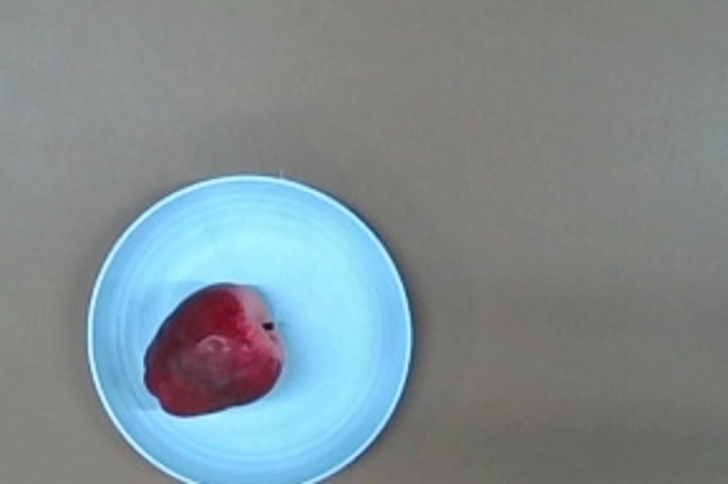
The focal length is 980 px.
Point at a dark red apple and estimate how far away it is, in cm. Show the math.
Location: (212, 356)
Edge pixels: (144, 367), (275, 331)
Apparent span = sqrt((275 - 144)^2 + (367 - 331)^2) = 136 px
True span: about 8.0 cm
Depth = focal length * true span / apparent span = 980 * 8.0 / 136 = 57.6 cm
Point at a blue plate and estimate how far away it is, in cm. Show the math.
Location: (273, 235)
Edge pixels: (89, 336), (411, 336)
Apparent span = 411 - 89 = 322 px
True span: about 19.8 cm
Depth = focal length * true span / apparent span = 980 * 19.8 / 322 = 60.3 cm
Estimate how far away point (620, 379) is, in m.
0.628
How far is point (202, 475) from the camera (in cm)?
61.7
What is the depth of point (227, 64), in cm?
60.3
